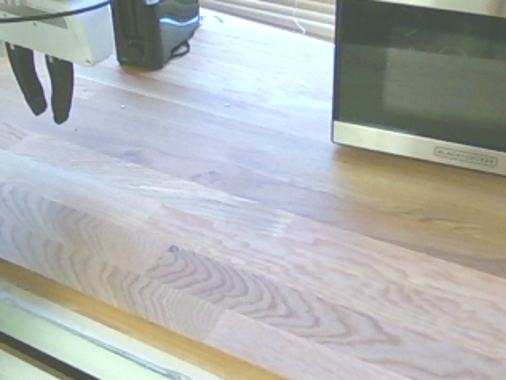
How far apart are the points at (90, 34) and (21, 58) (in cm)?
13.1
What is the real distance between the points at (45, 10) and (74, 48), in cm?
4.9
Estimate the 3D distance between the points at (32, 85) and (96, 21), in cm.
15.4
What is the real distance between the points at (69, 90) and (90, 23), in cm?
12.2
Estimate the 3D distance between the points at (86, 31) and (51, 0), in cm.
4.4
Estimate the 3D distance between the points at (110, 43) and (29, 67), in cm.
12.9
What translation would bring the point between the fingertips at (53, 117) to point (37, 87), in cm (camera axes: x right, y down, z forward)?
-1.4, -3.6, -1.1
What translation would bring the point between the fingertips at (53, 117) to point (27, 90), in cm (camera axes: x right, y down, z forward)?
-2.2, -3.2, -2.0
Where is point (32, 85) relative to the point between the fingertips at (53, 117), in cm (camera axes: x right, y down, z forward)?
-1.7, -3.7, -1.8
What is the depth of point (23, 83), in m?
0.73
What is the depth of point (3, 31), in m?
0.69
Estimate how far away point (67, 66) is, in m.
0.70
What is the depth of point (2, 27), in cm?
69.4
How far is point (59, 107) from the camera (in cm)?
72.1
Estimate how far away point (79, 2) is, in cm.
62.6
